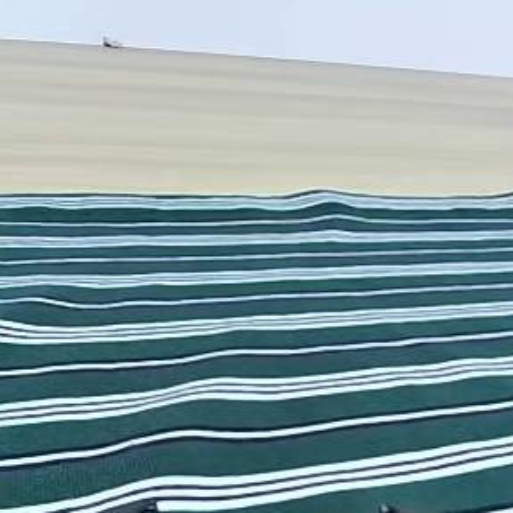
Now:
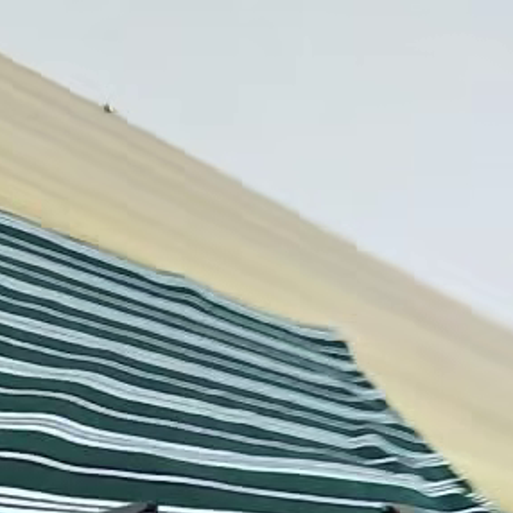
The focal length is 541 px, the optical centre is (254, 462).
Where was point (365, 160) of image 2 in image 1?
out of view
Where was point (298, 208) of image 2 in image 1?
[422, 44]
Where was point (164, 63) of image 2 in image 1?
out of view
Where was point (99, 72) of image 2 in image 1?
out of view
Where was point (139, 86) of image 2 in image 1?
out of view
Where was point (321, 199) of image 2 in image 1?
[452, 17]
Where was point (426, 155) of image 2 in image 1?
out of view
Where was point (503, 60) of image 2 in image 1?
out of view
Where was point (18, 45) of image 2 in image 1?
out of view
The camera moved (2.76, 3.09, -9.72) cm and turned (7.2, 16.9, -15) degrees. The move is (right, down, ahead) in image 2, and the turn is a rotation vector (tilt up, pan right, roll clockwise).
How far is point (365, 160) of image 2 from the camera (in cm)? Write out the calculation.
In image 1: out of view, so can't triangulate
Depth by eye ≈ 63.7 cm
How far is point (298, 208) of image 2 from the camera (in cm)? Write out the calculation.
In image 1: (422, 44)
Lens distortion: small
Without the rotation = (422, 44) rotated by (-7.2, -16.9, 15) degrees = (332, 195)
Disparity in x = 332 - 298 = 34 px
Pixels from centre = 332 - 254 = 78 px
Depth = (focal length · move right - pixels from centre · move ahead) / disparity = (541 · 2.76 - 78 · (-9.72)) / 34 = (1493.16 - (-758.16)) / 34 = 2251.32 / 34 = 66.2 cm
